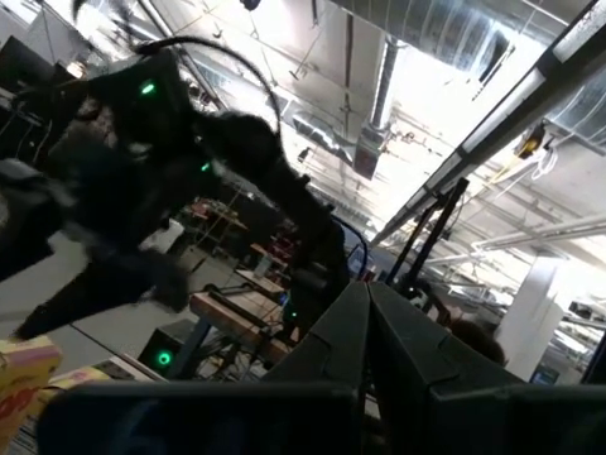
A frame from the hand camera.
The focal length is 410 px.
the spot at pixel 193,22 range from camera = 455 centimeters
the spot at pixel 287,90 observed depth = 505 centimeters
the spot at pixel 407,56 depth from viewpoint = 310 centimeters
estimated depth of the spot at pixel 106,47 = 492 centimeters
